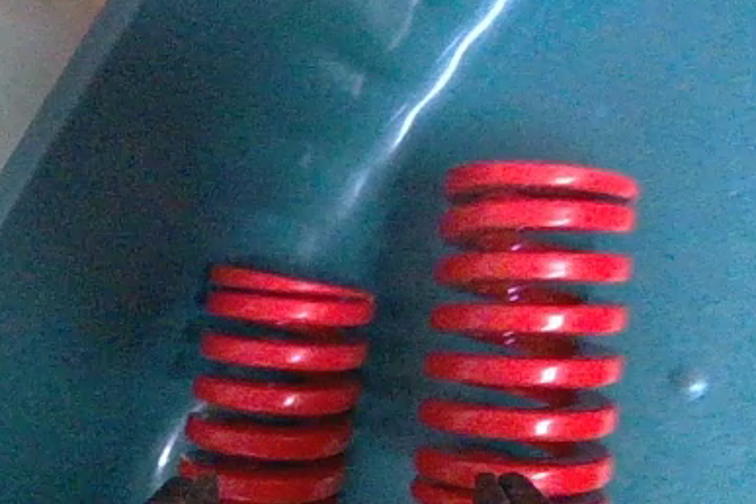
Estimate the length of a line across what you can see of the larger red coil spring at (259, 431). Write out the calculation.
Physical span ≈ 2.8 cm
Edge pixels: (189, 419), (347, 447)
Apparent span = √((347 - 189)² + (447 - 419)²) = 160 px
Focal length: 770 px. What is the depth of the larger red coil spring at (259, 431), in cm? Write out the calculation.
Depth = focal length × physical span / apparent span = 770 × 2.8 / 160 = 13.5 cm
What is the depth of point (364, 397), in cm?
14.4
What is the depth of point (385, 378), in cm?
14.3
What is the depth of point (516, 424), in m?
0.10
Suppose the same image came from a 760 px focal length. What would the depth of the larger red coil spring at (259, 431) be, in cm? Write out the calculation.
Depth = focal length × physical span / apparent span = 760 × 2.8 / 160 = 13.3 cm
